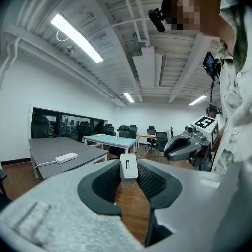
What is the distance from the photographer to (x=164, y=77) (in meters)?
1.997

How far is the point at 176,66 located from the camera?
1427 mm

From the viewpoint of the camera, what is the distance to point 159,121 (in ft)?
12.102

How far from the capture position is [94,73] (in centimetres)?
206.3

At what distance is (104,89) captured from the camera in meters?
2.401

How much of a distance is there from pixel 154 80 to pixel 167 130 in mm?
2591

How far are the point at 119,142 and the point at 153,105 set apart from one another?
3189 mm

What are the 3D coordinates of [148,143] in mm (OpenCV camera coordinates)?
(1161, 910, 3709)

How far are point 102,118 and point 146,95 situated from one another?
2.581 metres

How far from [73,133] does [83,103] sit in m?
1.110

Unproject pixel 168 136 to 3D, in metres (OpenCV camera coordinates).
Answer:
(2.168, 0.552, 3.513)

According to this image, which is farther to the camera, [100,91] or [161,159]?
[100,91]

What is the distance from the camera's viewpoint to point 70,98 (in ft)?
6.117

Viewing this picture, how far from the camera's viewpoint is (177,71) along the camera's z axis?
5.247 feet

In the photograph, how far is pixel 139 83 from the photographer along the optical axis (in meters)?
2.615

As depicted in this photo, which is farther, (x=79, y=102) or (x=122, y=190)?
(x=79, y=102)

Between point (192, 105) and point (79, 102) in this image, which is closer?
point (79, 102)
